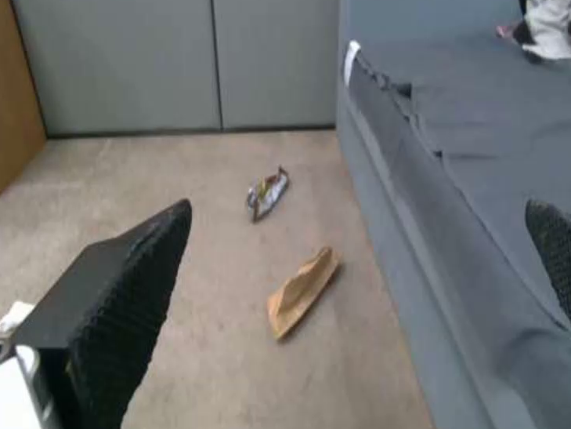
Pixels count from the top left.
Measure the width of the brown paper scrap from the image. Best guess: 67 millimeters.
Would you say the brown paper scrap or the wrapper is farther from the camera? The wrapper, it's more distant.
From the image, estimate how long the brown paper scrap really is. I'd say 203 millimeters.
